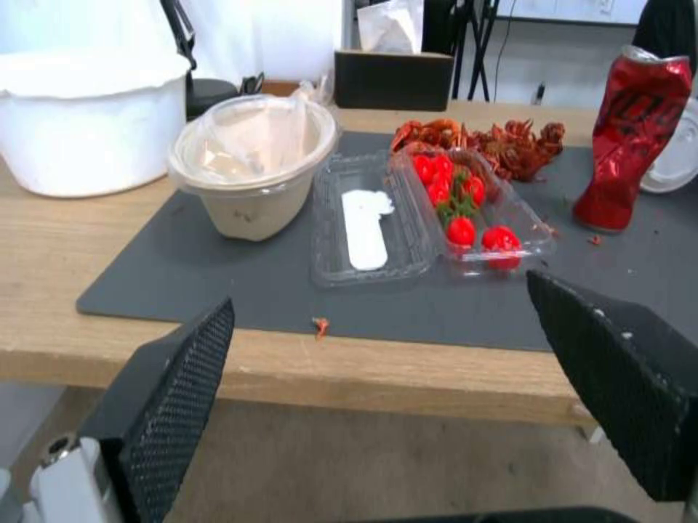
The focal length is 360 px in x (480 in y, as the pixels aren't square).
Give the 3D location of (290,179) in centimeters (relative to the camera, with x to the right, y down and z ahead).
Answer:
(-4.6, -5.2, 28.9)

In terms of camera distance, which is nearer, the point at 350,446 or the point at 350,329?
the point at 350,329

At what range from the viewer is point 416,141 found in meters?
0.496

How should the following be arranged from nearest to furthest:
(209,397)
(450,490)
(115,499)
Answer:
1. (115,499)
2. (209,397)
3. (450,490)

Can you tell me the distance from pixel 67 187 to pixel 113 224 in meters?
0.078

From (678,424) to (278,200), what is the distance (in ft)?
0.919

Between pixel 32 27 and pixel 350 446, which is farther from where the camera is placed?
pixel 350 446

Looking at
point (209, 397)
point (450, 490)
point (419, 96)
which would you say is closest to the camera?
point (209, 397)

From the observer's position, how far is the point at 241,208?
0.984 feet

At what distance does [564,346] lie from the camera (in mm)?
100

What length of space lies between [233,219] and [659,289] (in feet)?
1.226

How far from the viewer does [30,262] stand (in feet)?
1.024

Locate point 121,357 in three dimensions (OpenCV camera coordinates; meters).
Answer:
(-0.153, 0.047, 0.238)

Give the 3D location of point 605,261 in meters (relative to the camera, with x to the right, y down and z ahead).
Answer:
(0.244, -0.002, 0.330)

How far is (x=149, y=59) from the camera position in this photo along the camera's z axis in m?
0.500

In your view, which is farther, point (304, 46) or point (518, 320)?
point (304, 46)

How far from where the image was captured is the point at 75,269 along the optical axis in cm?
30.6

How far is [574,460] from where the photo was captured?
105.3 cm

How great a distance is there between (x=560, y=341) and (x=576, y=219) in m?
0.351

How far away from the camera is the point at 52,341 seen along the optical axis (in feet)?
0.811

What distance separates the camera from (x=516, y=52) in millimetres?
2498

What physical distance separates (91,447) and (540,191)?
19.04 inches

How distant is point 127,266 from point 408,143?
0.359 meters
